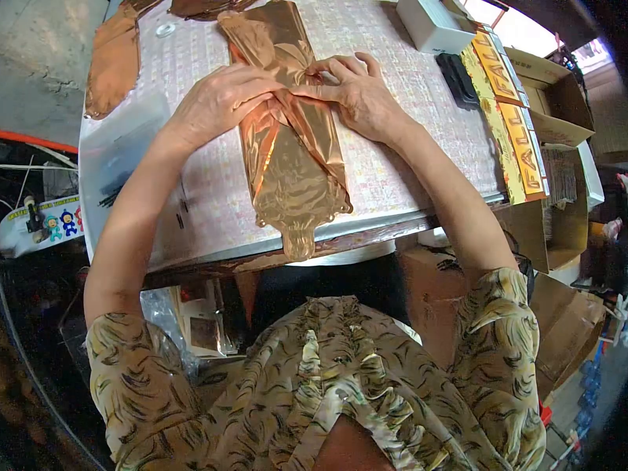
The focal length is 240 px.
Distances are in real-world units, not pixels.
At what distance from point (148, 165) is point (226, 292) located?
59.4 centimetres

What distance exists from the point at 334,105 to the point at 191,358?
36.24 inches

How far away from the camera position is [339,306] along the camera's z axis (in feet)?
1.347

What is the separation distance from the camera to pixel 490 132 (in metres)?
0.307

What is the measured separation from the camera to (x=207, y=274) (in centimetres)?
31.2

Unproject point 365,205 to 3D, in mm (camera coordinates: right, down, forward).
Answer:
(69, -40, 316)

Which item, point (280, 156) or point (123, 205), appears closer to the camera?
point (123, 205)

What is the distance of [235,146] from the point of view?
1.006ft

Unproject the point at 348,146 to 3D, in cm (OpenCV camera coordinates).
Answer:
(4.9, -12.0, 31.3)

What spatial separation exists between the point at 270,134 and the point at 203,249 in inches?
7.25

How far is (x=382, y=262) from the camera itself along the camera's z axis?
931 millimetres

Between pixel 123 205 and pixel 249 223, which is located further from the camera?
pixel 249 223

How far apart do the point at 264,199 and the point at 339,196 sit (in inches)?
3.82

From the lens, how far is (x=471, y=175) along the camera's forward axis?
31.3 centimetres

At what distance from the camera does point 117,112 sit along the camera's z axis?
0.287 meters

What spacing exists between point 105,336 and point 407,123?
41.0 centimetres

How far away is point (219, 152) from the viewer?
0.307 meters

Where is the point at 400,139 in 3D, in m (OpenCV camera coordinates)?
(0.109, -0.117, 0.269)

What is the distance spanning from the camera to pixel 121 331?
16.7 cm

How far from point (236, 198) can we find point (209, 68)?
0.230m
